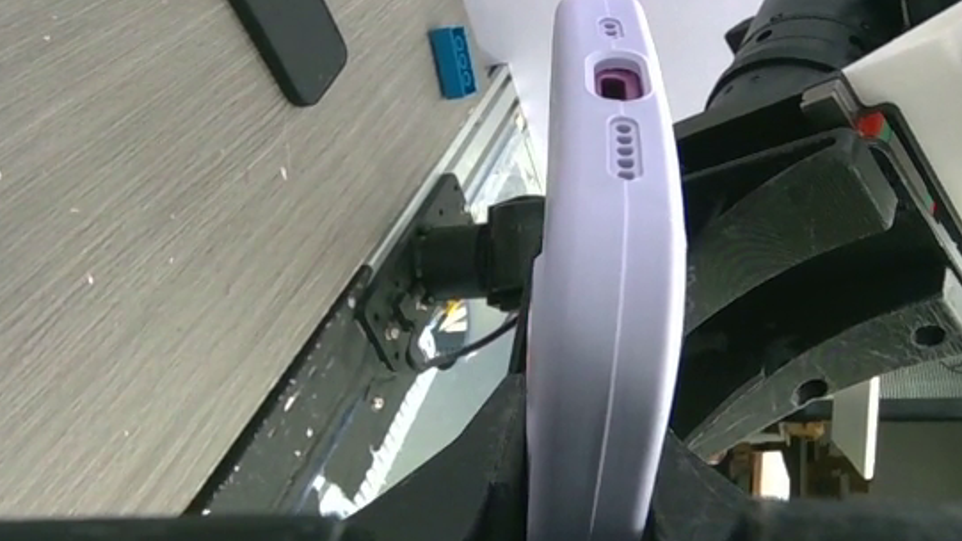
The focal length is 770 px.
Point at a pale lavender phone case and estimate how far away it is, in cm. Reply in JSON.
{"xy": [600, 337], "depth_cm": 7.0}
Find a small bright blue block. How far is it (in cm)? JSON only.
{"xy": [450, 61], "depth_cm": 71.1}
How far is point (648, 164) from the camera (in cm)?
8.0
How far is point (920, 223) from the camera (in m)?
0.177
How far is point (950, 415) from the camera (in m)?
5.029
